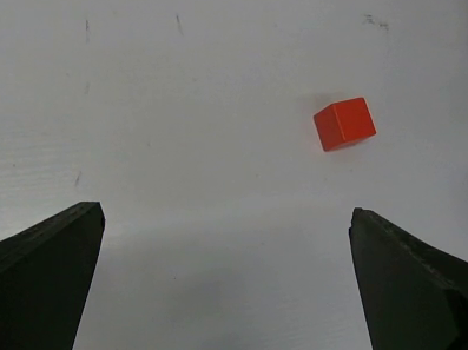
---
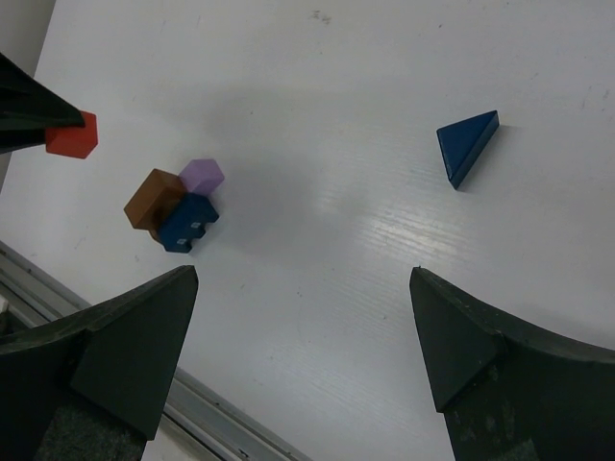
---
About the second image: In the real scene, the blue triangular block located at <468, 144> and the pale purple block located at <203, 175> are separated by 25.5 centimeters, point to point.
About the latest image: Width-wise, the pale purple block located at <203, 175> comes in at 4.3 centimeters.
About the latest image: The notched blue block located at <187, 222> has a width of 3.9 centimeters.
